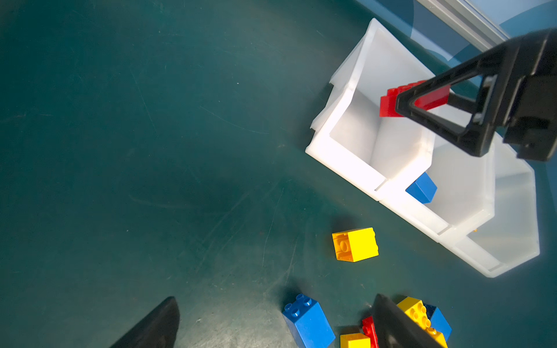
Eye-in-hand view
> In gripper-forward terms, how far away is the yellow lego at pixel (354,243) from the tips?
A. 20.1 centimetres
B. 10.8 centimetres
B. 10.8 centimetres
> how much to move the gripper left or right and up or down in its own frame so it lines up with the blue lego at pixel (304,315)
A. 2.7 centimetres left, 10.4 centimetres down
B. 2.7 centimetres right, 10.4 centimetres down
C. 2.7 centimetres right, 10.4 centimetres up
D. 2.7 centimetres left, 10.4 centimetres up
B. 2.7 centimetres right, 10.4 centimetres down
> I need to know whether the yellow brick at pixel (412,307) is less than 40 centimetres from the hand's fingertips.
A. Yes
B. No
A. Yes
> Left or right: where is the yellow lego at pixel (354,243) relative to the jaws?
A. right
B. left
A. right
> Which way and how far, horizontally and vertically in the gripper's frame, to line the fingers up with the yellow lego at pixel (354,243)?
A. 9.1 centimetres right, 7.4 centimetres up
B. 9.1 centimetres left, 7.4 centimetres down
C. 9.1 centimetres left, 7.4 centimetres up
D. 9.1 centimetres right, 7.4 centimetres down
D. 9.1 centimetres right, 7.4 centimetres down
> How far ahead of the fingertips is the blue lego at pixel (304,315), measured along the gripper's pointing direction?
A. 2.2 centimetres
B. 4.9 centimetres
B. 4.9 centimetres
